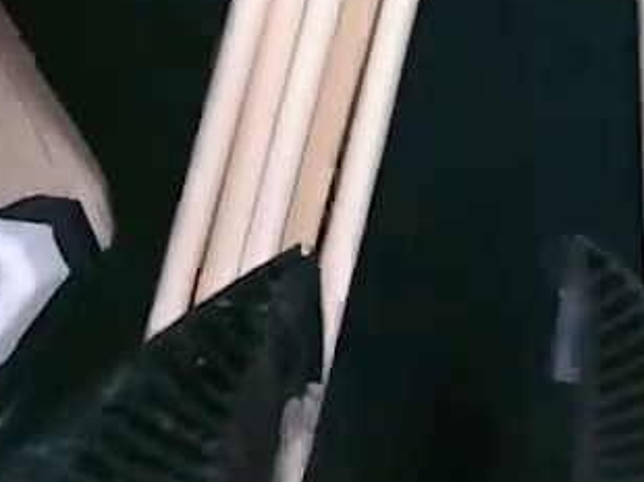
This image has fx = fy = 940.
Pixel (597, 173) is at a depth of 16 centimeters.
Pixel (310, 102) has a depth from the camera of 15 centimeters.
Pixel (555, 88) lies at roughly 16 centimeters from the camera.
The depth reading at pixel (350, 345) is 17 centimeters.
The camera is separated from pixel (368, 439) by 17 centimeters.
